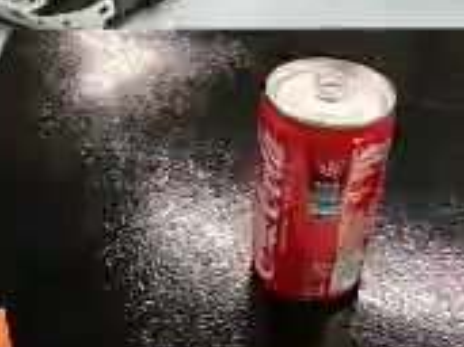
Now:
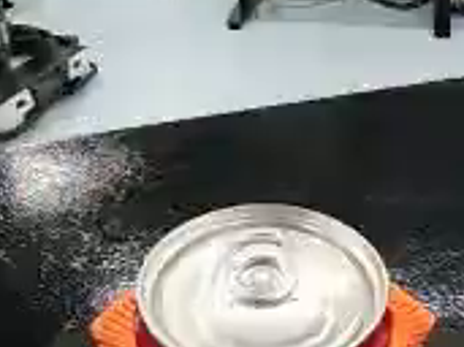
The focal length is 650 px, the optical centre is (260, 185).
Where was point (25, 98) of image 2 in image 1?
[108, 6]
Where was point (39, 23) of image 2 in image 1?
out of view
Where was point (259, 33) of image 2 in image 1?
out of view
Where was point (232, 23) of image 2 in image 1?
out of view
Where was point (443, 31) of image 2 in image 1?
out of view
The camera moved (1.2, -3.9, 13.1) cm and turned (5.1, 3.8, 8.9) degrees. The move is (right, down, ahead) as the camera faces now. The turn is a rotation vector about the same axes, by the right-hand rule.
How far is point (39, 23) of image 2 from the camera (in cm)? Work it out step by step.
Match in image 1: out of view, so can't triangulate
Depth ≈ 291.2 cm
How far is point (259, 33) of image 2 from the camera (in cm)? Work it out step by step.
Match in image 1: out of view, so can't triangulate
Depth ≈ 272.7 cm
